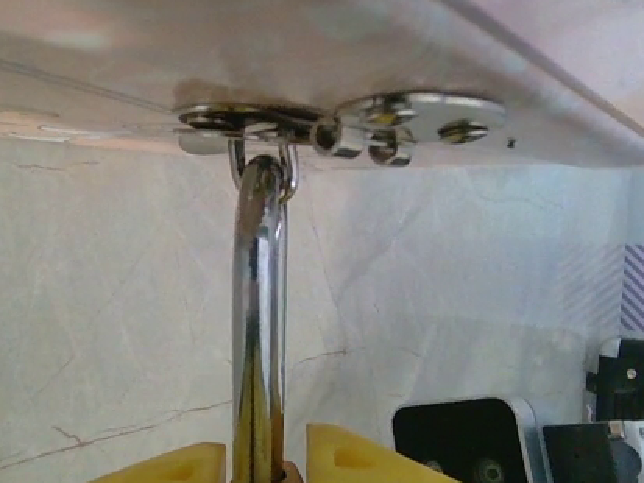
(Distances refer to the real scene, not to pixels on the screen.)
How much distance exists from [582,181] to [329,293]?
32.7cm

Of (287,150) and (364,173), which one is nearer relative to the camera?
(287,150)

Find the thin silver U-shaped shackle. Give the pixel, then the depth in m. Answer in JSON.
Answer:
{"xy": [259, 282], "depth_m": 0.072}

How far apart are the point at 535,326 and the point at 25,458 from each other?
31.5 centimetres

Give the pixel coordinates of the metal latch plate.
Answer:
(385,117)

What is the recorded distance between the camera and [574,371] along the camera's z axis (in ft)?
1.477

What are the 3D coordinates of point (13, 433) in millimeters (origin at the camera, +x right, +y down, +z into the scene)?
(-54, 34, 103)

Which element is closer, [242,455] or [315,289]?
[242,455]

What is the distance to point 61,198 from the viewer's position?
10.9cm

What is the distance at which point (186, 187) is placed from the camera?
0.135m

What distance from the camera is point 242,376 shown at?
73mm

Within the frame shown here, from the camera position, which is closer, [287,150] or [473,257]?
[287,150]

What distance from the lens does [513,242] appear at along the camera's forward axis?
1.080 ft

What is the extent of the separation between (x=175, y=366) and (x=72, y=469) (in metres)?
0.031

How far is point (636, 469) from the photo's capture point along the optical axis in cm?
17.0

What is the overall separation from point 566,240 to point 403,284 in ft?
0.779

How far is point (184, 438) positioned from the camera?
138mm

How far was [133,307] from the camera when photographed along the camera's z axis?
4.88 inches

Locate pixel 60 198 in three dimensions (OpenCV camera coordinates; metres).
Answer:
(-0.049, -0.008, 0.109)
